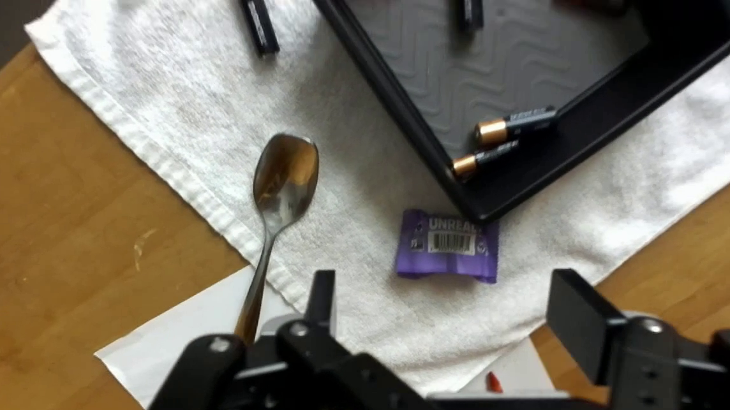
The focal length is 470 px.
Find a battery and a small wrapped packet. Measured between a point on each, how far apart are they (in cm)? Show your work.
Battery: pixel (260, 25), depth ≈ 26.3 cm
Small wrapped packet: pixel (448, 257), depth ≈ 31.7 cm
Offset across the image ≈ 17.7 cm
Depth offset = 31.7 - 26.3 = 5.4 cm
Straight-line distance = √(offset across the image² + depth offset²) = √(17.7² + 5.4²) = 18.5 cm
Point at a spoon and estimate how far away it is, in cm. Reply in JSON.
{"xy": [286, 185], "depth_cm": 29.0}
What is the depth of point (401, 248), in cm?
31.9
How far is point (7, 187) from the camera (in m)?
0.30
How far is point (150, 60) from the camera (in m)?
0.28
